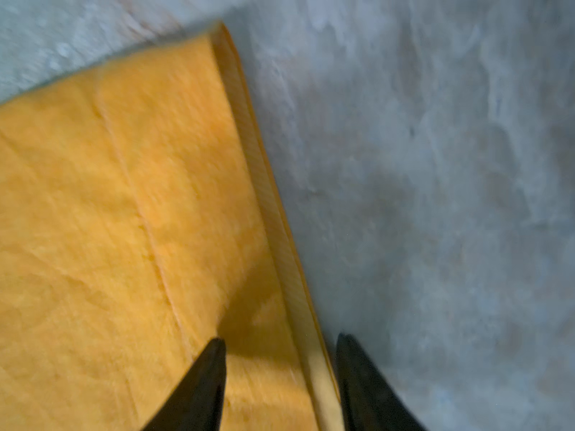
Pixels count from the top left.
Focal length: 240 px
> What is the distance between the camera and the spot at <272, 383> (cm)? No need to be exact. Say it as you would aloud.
ten centimetres
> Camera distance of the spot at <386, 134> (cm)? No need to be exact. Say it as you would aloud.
nine centimetres
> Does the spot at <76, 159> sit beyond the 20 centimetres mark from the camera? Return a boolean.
false
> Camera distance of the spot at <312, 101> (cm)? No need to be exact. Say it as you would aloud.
nine centimetres
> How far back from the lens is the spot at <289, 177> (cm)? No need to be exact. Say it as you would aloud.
nine centimetres
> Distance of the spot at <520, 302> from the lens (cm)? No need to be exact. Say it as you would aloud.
nine centimetres
